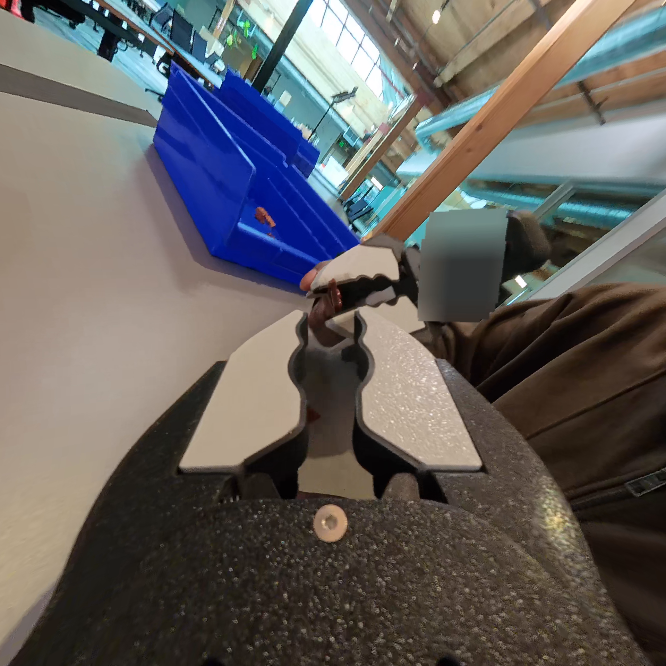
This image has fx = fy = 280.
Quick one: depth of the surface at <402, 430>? approx. 71 mm
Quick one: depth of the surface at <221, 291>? approx. 271 mm
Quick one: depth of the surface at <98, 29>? approx. 3466 mm
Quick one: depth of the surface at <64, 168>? approx. 237 mm
